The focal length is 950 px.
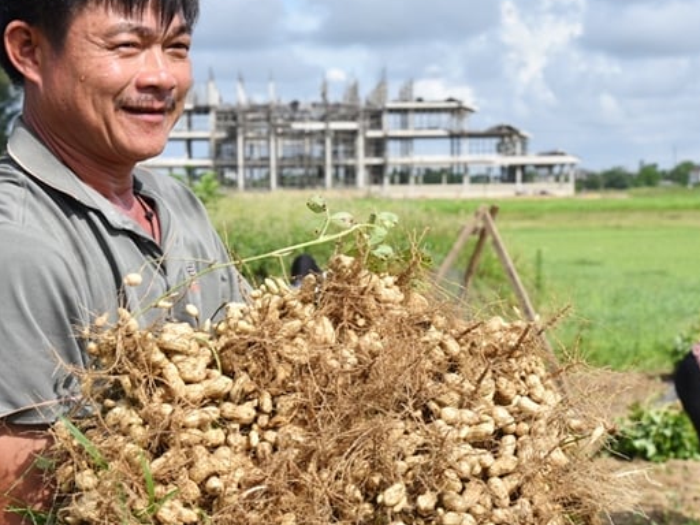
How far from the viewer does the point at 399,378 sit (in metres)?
1.52

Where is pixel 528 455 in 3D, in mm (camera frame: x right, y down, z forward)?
(282, 306, 1501)

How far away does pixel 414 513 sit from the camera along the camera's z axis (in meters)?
1.43

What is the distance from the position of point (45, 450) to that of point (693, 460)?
7.31 meters

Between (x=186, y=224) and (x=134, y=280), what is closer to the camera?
(x=134, y=280)

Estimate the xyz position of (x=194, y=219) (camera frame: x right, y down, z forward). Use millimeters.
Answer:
(-352, -97, 2160)

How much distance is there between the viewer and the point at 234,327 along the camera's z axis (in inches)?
60.2

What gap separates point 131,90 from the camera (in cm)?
173

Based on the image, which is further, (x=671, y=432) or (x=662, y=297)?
(x=662, y=297)

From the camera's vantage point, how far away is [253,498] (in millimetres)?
1375

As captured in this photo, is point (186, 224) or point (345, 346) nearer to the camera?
point (345, 346)

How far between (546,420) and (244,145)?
58602 millimetres

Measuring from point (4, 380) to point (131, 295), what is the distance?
26 cm

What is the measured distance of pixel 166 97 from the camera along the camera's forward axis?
5.85 ft

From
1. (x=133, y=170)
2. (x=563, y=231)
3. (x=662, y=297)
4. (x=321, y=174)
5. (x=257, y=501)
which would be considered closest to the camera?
(x=257, y=501)

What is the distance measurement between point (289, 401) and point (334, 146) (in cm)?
6049

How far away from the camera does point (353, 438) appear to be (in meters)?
1.44

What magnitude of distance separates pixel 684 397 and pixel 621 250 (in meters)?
23.5

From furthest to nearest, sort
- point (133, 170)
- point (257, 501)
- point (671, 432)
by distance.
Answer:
1. point (671, 432)
2. point (133, 170)
3. point (257, 501)

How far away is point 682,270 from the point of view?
22929 millimetres

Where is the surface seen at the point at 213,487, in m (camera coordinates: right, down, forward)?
(-0.20, 0.32, 1.36)

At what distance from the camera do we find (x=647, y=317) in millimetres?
13472

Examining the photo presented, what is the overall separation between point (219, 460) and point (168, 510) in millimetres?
102
